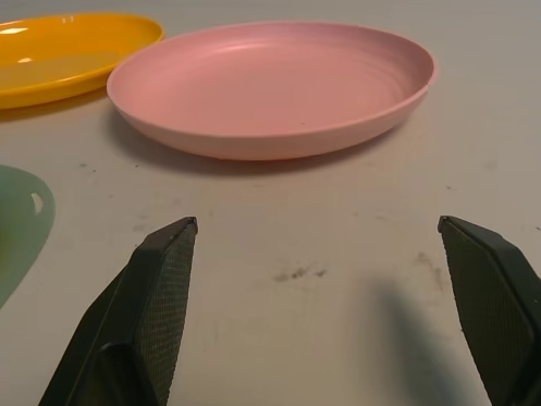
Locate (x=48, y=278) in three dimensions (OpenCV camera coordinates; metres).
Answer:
(-0.089, 0.030, 0.174)

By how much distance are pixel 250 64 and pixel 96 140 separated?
0.139m

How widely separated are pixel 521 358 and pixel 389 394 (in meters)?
0.061

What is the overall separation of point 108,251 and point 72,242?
0.018m

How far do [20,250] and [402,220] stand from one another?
0.554 feet

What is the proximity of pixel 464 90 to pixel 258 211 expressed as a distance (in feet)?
0.608

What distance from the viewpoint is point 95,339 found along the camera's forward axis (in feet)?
0.262

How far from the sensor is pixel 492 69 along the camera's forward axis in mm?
319

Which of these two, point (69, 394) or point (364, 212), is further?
point (364, 212)

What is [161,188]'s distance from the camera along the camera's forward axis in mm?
220

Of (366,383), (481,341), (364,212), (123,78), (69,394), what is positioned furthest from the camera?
(123,78)

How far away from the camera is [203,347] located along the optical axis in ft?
0.485

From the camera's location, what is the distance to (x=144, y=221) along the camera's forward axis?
201 millimetres

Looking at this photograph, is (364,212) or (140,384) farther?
(364,212)

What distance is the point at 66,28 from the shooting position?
0.390 m

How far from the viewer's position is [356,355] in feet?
0.468

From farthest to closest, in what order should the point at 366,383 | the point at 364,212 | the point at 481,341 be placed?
the point at 364,212 > the point at 366,383 > the point at 481,341

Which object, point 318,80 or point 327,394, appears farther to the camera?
point 318,80

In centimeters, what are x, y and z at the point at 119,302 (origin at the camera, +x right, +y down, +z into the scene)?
(-3.1, 2.0, 8.8)

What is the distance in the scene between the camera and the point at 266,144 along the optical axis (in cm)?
21.1

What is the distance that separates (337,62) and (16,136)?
225 millimetres

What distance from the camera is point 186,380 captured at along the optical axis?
13.8 cm

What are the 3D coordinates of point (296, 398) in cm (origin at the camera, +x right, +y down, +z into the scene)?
(0.8, 6.1, 13.1)
